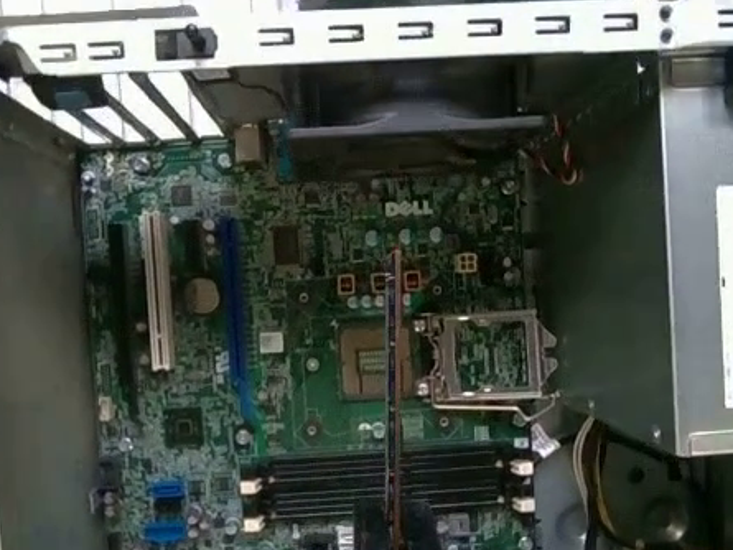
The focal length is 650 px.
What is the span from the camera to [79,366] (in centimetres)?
34.4

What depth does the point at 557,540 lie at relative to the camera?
1.241 ft

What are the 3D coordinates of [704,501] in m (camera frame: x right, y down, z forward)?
(0.201, 0.135, 0.382)

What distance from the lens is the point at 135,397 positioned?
35.2 cm

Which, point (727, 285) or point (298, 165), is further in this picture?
point (298, 165)

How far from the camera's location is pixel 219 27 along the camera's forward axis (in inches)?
8.19

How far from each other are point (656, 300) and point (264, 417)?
0.216 m

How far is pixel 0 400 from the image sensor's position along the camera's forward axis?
264 millimetres

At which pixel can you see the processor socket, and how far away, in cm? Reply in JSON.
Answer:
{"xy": [486, 354], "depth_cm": 36.9}

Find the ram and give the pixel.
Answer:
(396, 361)

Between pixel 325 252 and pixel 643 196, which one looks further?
pixel 325 252

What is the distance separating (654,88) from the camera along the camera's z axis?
0.769 ft

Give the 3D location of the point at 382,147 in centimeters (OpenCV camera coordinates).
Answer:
(0.6, -4.9, 25.5)

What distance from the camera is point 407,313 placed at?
1.204 feet

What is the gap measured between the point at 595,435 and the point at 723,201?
18.3 cm

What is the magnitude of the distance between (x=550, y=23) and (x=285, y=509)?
0.275 m

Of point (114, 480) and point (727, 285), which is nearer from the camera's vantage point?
point (727, 285)

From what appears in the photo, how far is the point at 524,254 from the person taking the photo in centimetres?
37.4

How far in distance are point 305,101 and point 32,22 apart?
107 millimetres
